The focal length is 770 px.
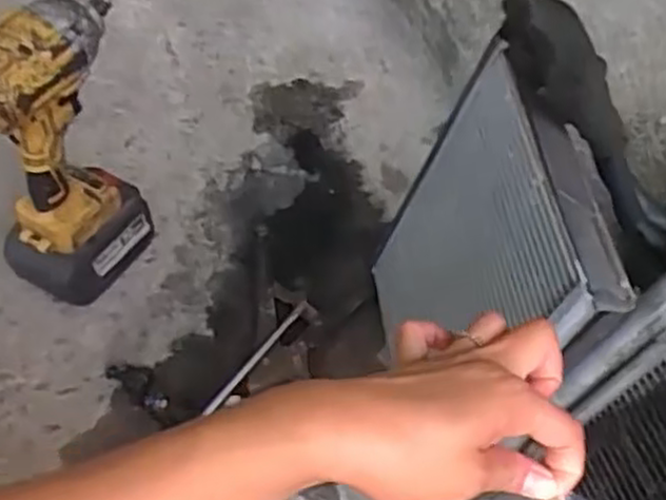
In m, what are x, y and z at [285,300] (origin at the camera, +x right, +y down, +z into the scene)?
(-0.045, 0.051, 0.762)

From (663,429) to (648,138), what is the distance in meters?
0.423

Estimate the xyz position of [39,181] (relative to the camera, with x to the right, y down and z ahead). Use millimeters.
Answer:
(-238, -53, 667)

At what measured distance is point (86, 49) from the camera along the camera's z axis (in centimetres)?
61.1

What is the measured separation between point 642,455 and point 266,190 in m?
0.515

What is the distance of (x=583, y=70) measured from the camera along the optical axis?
19.98 inches

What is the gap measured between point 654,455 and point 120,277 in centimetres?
52.9

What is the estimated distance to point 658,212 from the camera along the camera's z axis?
1.927 ft

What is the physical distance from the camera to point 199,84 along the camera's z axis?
972 mm

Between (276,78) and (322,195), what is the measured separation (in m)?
0.201

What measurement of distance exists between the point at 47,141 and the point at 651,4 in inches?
28.15

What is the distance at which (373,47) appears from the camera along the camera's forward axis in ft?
3.343

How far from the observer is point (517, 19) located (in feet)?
1.813

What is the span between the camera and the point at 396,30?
3.386 ft

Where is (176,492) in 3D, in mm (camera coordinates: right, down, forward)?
(-55, 86, 271)

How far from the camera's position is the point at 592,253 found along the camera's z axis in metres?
0.460

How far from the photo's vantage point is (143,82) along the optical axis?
3.153 ft
